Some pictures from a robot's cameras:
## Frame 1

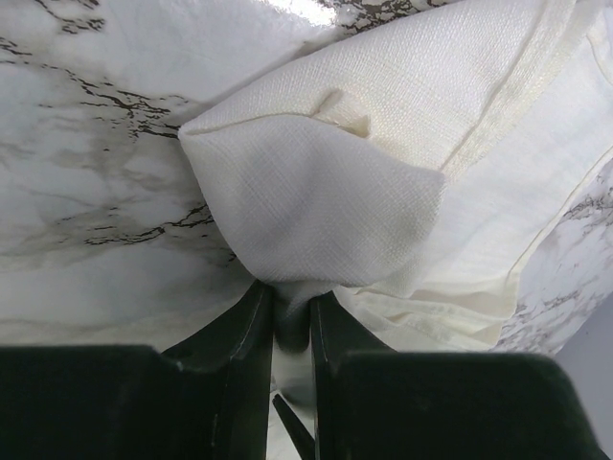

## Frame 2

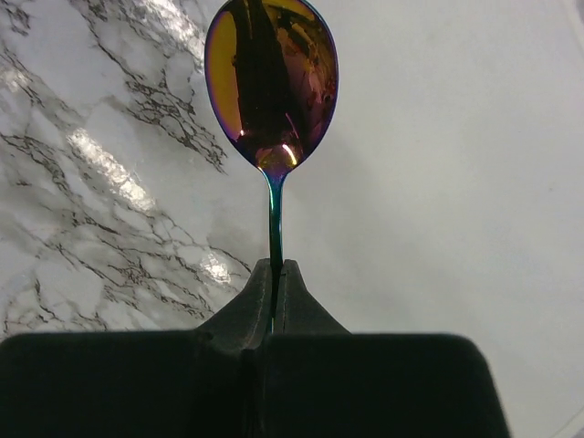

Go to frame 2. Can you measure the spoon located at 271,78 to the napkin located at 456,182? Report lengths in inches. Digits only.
6.1
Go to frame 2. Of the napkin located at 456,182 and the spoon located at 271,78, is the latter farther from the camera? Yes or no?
no
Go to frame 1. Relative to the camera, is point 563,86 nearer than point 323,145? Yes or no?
no
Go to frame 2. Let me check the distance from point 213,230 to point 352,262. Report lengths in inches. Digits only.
3.5
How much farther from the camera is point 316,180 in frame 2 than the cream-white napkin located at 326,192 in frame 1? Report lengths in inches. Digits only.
3.6
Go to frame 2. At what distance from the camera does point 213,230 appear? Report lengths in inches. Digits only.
8.5
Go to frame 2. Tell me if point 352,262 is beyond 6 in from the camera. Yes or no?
yes
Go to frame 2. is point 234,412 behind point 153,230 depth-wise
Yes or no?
no
